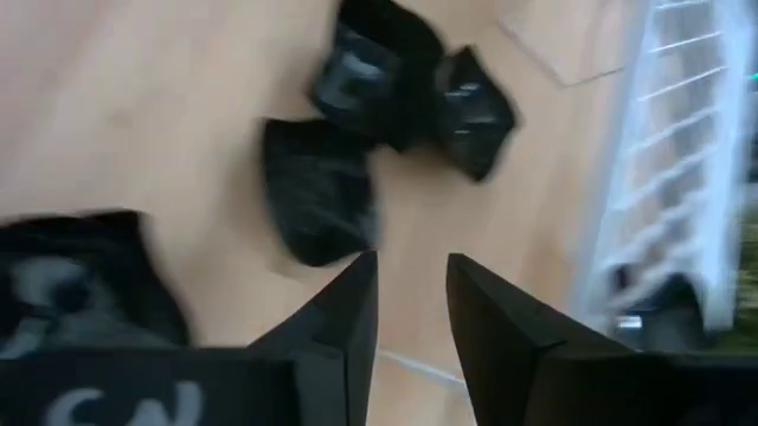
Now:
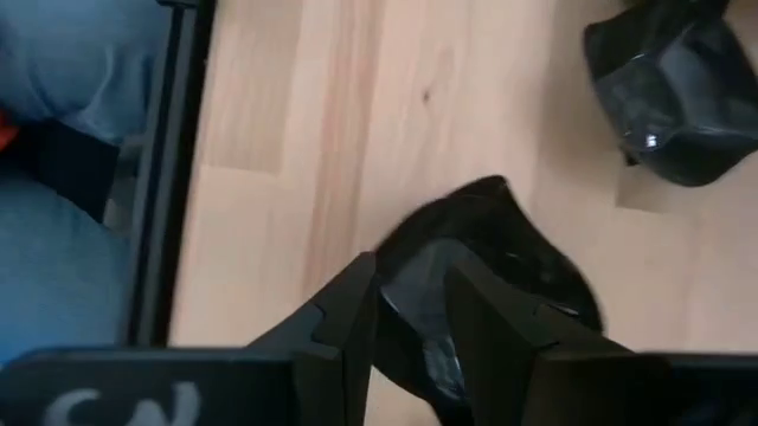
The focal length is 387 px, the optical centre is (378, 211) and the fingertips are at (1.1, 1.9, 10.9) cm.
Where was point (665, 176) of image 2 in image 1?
[296, 255]
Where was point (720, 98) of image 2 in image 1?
[350, 212]
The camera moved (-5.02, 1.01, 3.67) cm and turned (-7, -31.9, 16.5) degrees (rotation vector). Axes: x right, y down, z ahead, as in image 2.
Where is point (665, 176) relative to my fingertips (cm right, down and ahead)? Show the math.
Match in image 1: (296, 255)
Lens distortion: small
Corrected for the turn = (296, 255) rotated by (7, 31.9, -16.5) degrees = (525, 198)
Parallax in x = 525 − 665 = -140 px
Pixels from centre = 525 − 378 = 147 px
Depth = (focal length × move right − pixels from centre × move ahead) / parallax = (387 × (-5.02) − 147 × 3.67) / (-140) = (-1942.74 − 539.49) / (-140) = -2482.23 / (-140) = 17.7 cm
Right of the camera ≈ 13.3 cm
Down from the camera ≈ -1.6 cm
Offset = (right, down, depth) − fingertips = (13.3, -1.6, 17.7) − (1.1, 1.9, 10.9) = (12.2, -3.5, 6.8) cm
Between the fingers? no
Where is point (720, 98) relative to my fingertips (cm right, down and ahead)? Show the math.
Match in image 1: (350, 212)
Lens distortion: small
Corrected for the turn = (350, 212) rotated by (7, 31.9, -16.5) degrees = (573, 136)
Parallax in x = 573 − 720 = -147 px
Pixels from centre = 573 − 378 = 195 px
Depth = (focal length × move right − pixels from centre × move ahead) / parallax = (387 × (-5.02) − 195 × 3.67) / (-147) = (-1942.74 − 715.65) / (-147) = -2658.39 / (-147) = 18.1 cm
Right of the camera ≈ 16.2 cm
Down from the camera ≈ -5.4 cm
Offset = (right, down, depth) − fingertips = (16.2, -5.4, 18.1) − (1.1, 1.9, 10.9) = (15.1, -7.3, 7.2) cm
Between the fingers? no
